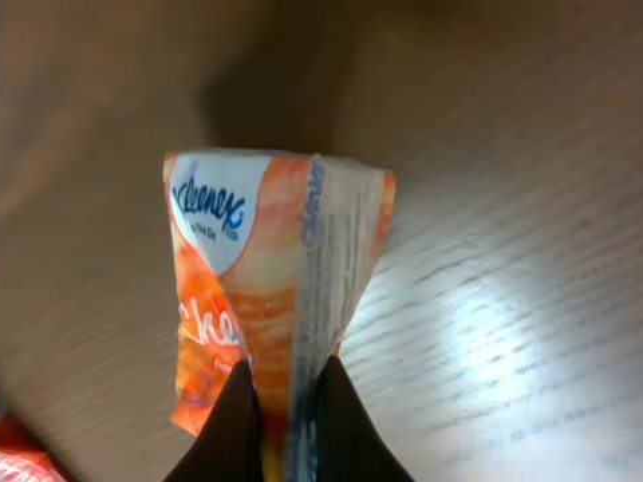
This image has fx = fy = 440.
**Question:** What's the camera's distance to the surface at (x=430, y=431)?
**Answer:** Looks like 6.2 inches.

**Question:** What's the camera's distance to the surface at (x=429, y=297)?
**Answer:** Looks like 5.2 inches.

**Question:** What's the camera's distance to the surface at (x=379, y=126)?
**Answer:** Looks like 4.4 inches.

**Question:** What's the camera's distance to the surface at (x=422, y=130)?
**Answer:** Looks like 4.4 inches.

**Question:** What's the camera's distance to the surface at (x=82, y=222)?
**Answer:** Looks like 5.5 inches.

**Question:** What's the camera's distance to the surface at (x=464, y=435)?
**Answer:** Looks like 6.1 inches.

